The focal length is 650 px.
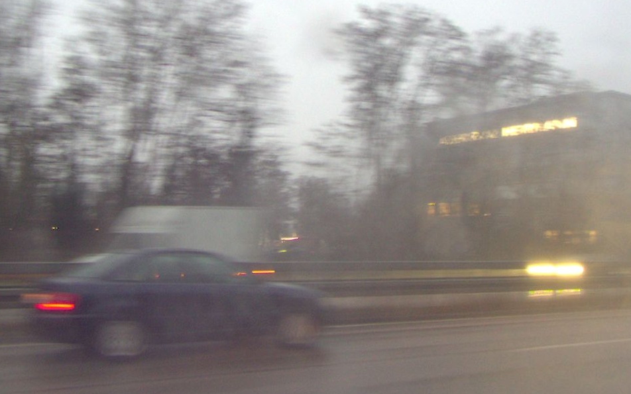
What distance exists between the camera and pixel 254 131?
145 ft

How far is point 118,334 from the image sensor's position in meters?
7.64

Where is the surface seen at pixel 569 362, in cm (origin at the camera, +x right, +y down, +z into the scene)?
(306, 197, 854)

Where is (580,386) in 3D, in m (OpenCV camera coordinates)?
(2.67, 1.88, 7.12)

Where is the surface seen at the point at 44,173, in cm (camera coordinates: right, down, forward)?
(-1773, -153, 4073)

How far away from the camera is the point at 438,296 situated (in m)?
16.3

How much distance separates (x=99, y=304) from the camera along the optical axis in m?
7.54

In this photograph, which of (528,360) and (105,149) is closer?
(528,360)

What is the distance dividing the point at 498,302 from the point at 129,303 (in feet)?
35.8

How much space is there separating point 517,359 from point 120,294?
16.4 ft

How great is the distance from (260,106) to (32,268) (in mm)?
30420

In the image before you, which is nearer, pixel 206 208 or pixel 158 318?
pixel 158 318

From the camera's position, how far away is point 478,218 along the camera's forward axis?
4493 centimetres

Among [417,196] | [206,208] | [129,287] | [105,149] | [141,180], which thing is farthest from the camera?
[141,180]

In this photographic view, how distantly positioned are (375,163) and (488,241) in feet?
28.8

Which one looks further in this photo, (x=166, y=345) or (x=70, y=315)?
(x=166, y=345)

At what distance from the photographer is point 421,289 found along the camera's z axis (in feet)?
50.3

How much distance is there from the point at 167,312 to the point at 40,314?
162 centimetres

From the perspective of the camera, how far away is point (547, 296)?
57.6 ft

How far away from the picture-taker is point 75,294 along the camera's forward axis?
24.0ft

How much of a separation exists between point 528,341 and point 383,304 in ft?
16.0

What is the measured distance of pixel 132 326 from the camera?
25.5 feet

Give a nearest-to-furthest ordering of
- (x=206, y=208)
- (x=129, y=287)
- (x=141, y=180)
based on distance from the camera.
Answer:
1. (x=129, y=287)
2. (x=206, y=208)
3. (x=141, y=180)
